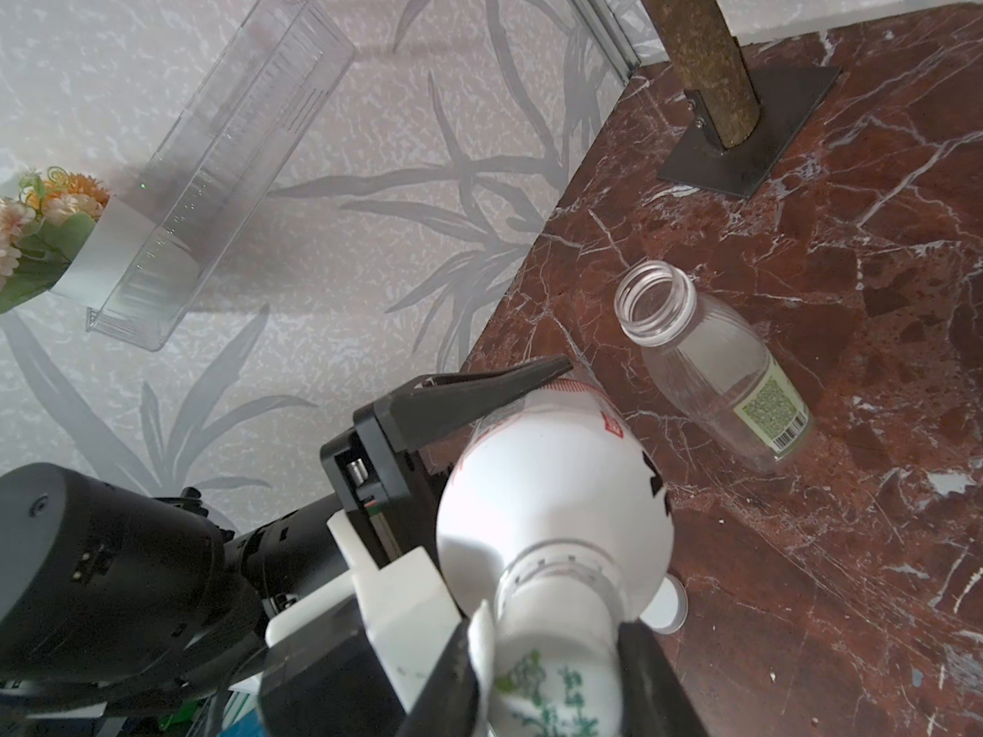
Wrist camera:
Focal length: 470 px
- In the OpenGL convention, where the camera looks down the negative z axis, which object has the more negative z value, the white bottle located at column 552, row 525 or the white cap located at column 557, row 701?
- The white bottle.
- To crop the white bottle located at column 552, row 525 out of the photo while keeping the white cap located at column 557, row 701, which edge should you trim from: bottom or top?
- Top.
